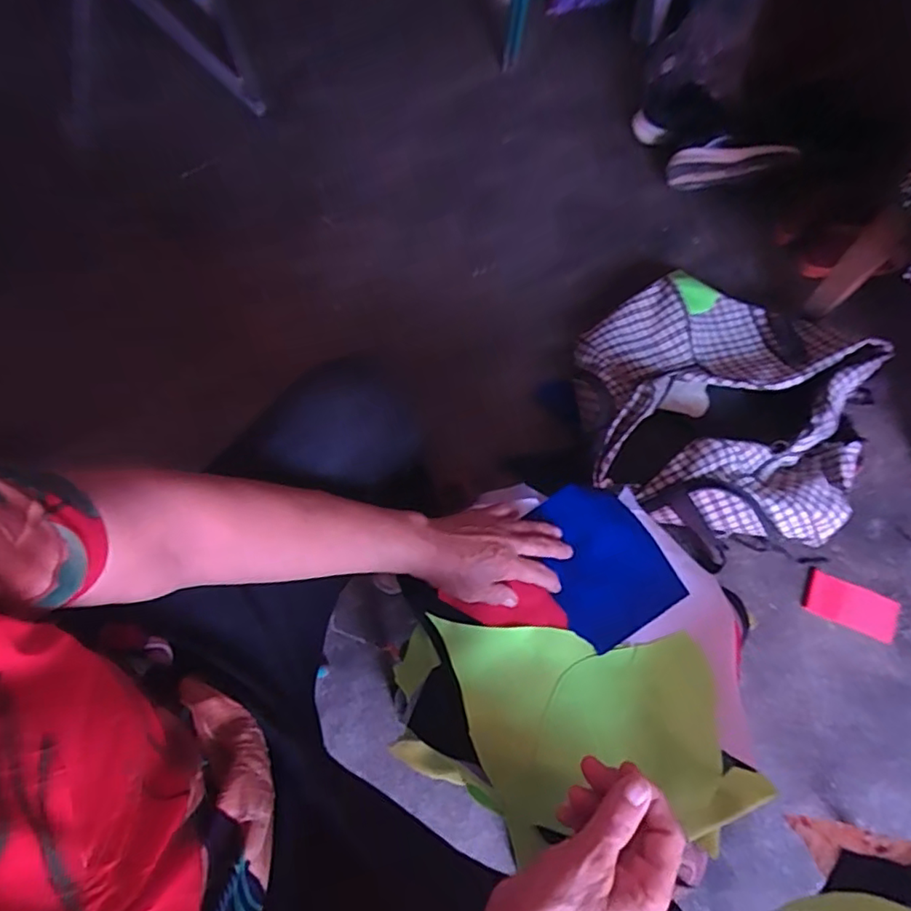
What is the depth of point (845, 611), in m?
0.822
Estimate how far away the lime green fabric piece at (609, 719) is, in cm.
52.4
